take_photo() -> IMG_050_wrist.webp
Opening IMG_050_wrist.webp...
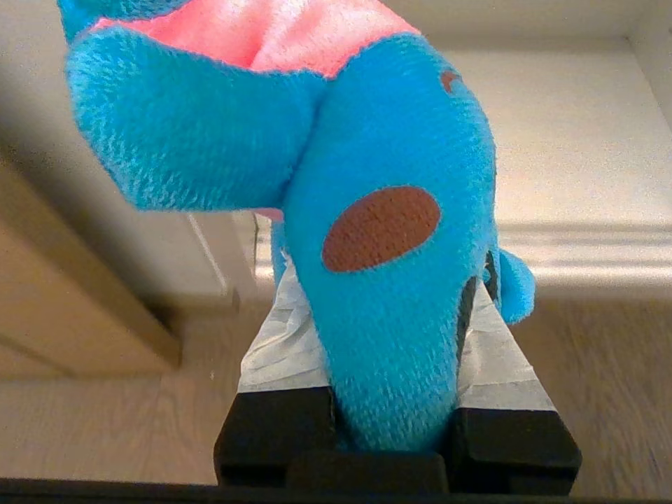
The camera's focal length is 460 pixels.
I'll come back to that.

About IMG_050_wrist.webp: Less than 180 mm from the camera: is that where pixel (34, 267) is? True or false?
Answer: false
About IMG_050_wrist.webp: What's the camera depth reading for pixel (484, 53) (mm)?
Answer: 1005 mm
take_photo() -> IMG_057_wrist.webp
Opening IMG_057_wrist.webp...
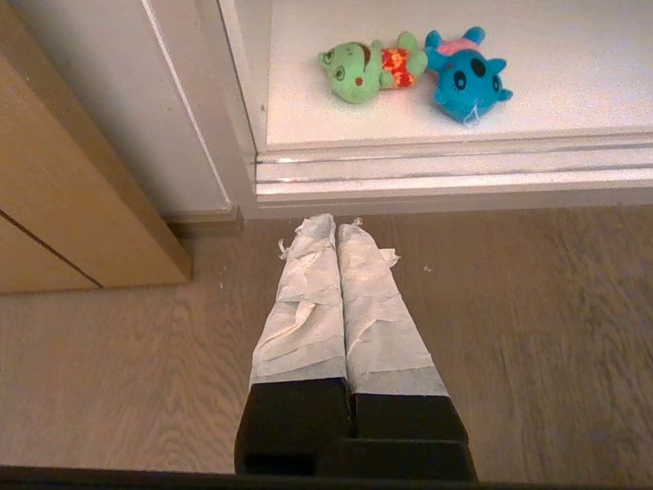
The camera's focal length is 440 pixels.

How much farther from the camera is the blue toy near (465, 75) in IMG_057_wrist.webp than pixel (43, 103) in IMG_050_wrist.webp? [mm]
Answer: 380 mm
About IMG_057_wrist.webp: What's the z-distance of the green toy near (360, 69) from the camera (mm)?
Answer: 778 mm
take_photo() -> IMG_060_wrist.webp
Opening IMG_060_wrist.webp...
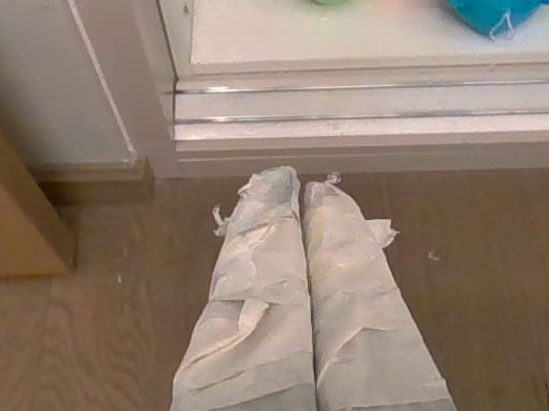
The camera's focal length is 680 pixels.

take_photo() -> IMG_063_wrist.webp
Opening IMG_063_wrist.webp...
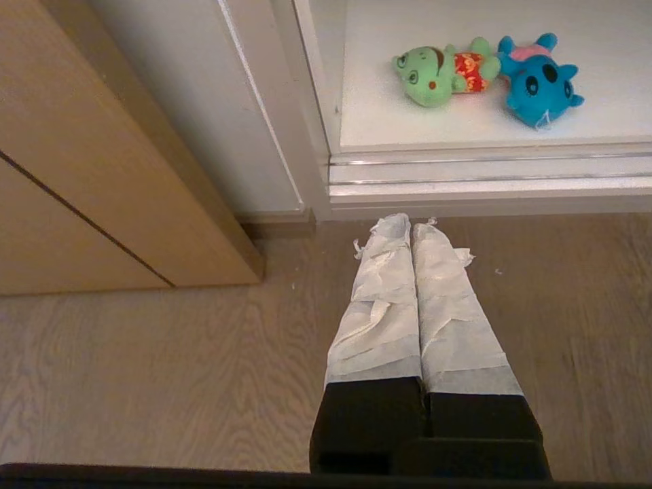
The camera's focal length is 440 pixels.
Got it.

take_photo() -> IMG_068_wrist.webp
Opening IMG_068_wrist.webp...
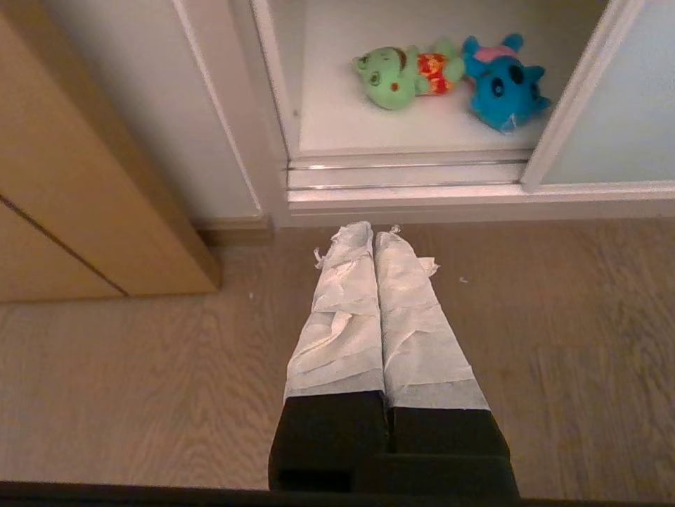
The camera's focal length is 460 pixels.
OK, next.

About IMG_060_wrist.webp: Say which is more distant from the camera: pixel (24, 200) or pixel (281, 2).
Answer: pixel (281, 2)
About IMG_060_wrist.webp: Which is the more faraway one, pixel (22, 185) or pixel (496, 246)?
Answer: pixel (496, 246)
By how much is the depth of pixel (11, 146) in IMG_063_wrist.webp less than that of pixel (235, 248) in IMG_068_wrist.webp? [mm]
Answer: 374 mm
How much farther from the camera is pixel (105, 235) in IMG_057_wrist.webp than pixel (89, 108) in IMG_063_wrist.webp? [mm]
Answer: 169 mm
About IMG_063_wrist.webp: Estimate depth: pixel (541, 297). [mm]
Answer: 726 mm
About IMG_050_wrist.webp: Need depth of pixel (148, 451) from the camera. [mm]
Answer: 682 mm
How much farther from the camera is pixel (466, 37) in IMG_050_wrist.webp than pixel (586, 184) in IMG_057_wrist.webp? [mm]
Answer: 230 mm
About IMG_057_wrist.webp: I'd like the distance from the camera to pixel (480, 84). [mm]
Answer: 764 mm
